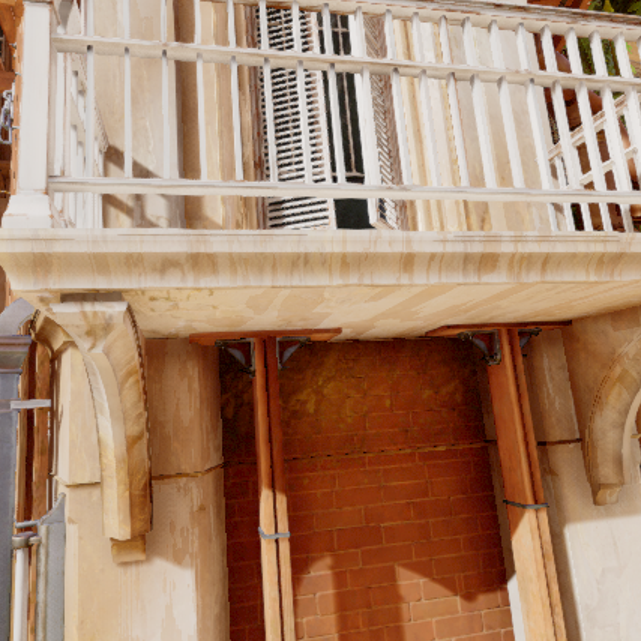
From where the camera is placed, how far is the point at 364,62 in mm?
1954

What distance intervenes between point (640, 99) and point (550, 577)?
9.03 ft

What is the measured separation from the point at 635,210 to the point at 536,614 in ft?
16.8

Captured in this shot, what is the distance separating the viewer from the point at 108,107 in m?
2.89

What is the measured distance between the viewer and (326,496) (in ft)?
9.91

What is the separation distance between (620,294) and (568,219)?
1.25 m

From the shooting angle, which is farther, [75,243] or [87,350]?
[87,350]

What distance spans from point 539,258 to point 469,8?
1.15 meters

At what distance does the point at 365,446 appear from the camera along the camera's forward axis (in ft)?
10.4

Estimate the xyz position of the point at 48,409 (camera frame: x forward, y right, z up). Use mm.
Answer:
(2885, -1726, -561)

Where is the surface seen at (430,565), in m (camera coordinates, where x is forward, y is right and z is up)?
(3.12, 0.68, -1.55)

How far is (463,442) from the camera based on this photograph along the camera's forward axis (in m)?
3.35

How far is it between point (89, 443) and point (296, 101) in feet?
9.23

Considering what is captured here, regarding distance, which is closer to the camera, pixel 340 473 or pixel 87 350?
pixel 87 350

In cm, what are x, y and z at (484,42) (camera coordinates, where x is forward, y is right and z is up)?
(379, 122, 211)

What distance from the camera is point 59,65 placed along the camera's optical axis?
5.87 feet

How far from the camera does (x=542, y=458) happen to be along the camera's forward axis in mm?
3082

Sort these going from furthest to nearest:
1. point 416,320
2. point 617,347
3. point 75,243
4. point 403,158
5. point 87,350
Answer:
point 617,347, point 416,320, point 403,158, point 87,350, point 75,243

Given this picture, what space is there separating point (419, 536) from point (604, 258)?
203 cm

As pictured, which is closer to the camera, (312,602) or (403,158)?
(403,158)

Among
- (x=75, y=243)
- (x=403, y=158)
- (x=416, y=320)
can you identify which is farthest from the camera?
(x=416, y=320)

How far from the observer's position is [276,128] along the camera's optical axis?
360 cm

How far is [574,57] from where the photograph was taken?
2290mm
